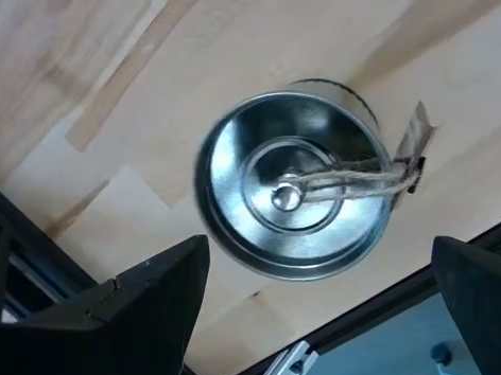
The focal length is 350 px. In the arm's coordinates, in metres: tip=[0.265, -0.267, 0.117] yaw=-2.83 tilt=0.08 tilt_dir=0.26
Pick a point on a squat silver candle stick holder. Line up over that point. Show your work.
Squat silver candle stick holder: at (297, 179)
Spot straight below the gripper: (319, 223)
Gap right in the picture: about -0.008 m
Gap up in the picture: about 0.017 m
Picture right, in the arm's axes = (cos(yaw), sin(yaw)) = (cos(-2.83), sin(-2.83)) = (-0.952, -0.307)
Picture up, in the arm's axes = (-sin(yaw), cos(yaw)) = (0.307, -0.952)
Move = gap right * picture right + gap up * picture up = -0.008 * (-0.952, -0.307) + 0.017 * (0.307, -0.952) = (0.013, -0.014) m
Target = tip + move = (0.265, -0.267) + (0.013, -0.014) = (0.278, -0.281) m
Length of the move = sqrt(0.013^2 + (-0.014)^2) = 0.019 m
Lined up to begin with (within 0.02 m)? 0.019 < 0.02, so yes
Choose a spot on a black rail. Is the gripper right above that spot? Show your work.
Black rail: at (370, 318)
Spot straight below the gripper: (319, 223)
Gap right in the picture: about 0.040 m
Gap up in the picture: about -0.117 m
Picture right, in the arm's axes = (cos(yaw), sin(yaw)) = (cos(-2.83), sin(-2.83)) = (-0.952, -0.307)
Picture up, in the arm's axes = (-sin(yaw), cos(yaw)) = (0.307, -0.952)
Move = gap right * picture right + gap up * picture up = 0.040 * (-0.952, -0.307) + (-0.117) * (0.307, -0.952) = (-0.074, 0.099) m
Target = tip + move = (0.265, -0.267) + (-0.074, 0.099) = (0.191, -0.168) m
Length of the move = sqrt((-0.074)^2 + 0.099^2) = 0.124 m
Lined up (within 0.02 m)? 0.124 >= 0.02, so no
